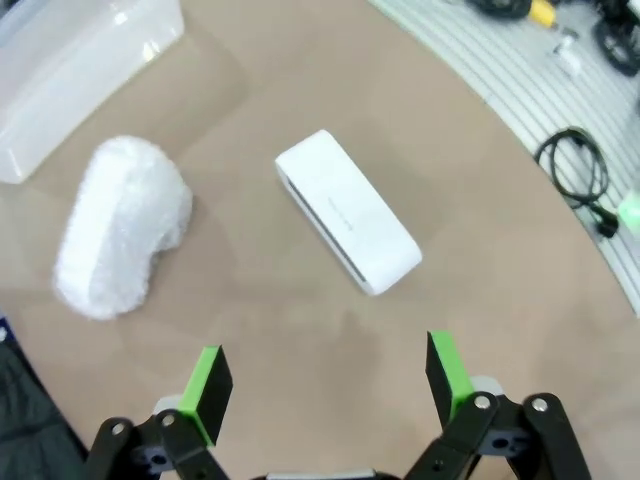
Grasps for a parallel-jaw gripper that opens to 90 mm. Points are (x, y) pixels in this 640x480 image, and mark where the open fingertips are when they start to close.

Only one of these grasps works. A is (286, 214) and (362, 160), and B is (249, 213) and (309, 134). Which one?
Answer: A

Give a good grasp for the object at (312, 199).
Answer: [[309, 240], [374, 181]]

